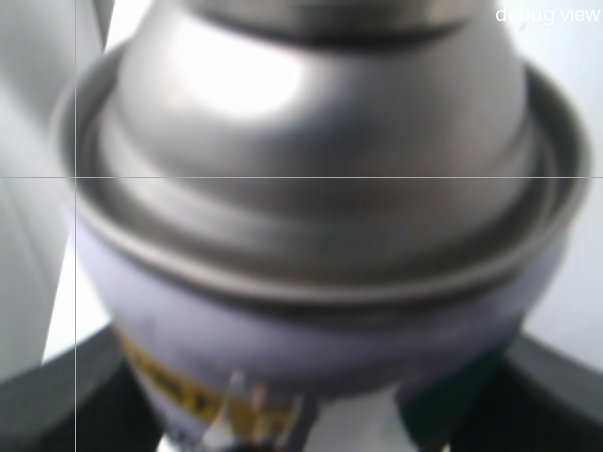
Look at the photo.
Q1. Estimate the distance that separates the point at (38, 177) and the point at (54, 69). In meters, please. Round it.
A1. 0.16 metres

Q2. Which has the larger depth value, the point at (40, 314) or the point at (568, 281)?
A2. the point at (40, 314)

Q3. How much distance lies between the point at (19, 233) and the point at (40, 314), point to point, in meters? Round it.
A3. 0.18 metres

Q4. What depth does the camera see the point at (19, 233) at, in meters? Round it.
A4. 0.71 metres

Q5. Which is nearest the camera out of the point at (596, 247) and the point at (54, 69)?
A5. the point at (596, 247)

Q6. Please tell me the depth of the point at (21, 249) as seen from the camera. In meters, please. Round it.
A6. 0.72 metres

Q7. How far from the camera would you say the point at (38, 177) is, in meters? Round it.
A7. 0.68 metres

